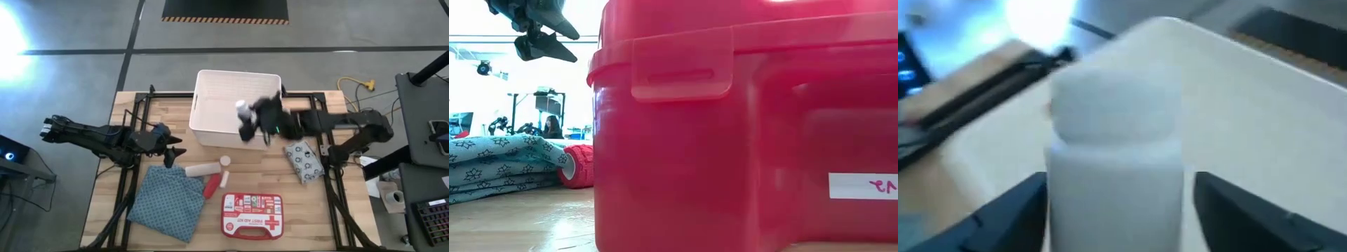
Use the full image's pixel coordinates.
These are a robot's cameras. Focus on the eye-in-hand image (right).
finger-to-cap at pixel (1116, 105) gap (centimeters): 3.5
